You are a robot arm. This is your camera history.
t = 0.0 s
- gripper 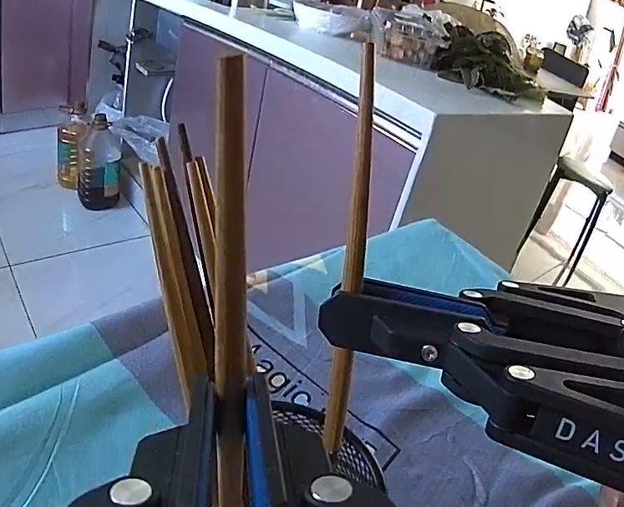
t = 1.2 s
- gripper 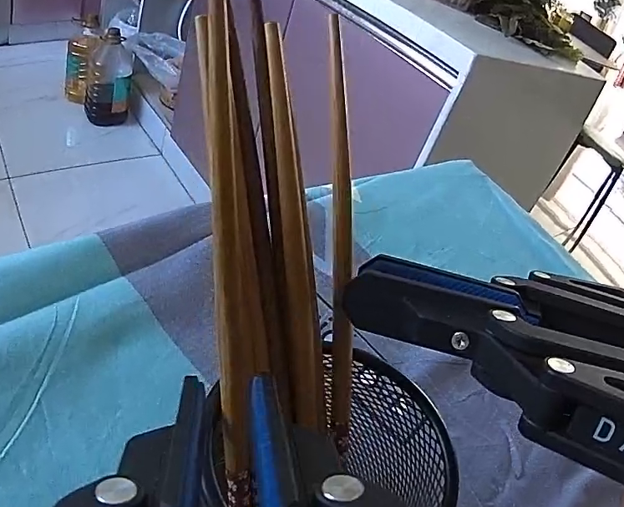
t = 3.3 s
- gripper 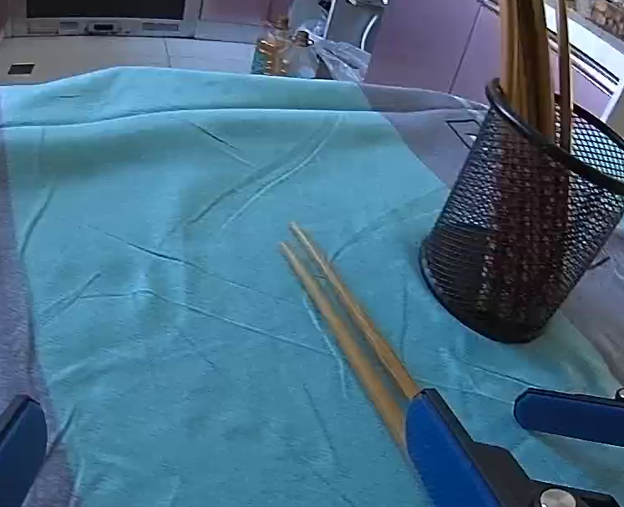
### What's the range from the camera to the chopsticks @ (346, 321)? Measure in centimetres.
~22 centimeters.

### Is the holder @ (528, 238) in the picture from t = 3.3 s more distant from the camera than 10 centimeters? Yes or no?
Yes.

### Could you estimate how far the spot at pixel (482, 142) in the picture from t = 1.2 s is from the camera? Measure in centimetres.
~85 centimeters.

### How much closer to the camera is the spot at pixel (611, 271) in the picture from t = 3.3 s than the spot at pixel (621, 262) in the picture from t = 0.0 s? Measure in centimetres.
287 centimeters.

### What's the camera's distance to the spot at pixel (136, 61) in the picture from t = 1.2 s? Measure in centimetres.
~166 centimeters.

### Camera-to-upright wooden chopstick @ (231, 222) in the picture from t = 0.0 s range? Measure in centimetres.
~11 centimeters.

